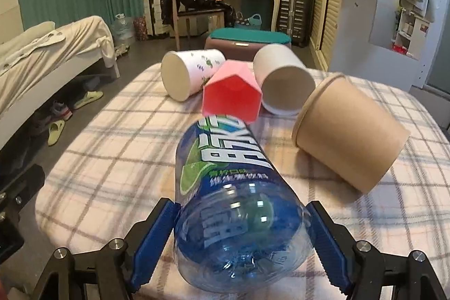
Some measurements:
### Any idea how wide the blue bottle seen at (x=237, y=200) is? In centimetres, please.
approx. 5.7 cm

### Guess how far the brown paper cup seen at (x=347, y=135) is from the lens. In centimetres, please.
approx. 15.2 cm

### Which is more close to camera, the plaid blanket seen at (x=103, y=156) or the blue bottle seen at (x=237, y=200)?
the blue bottle

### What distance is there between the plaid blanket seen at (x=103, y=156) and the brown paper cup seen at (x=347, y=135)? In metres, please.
approx. 0.251 m

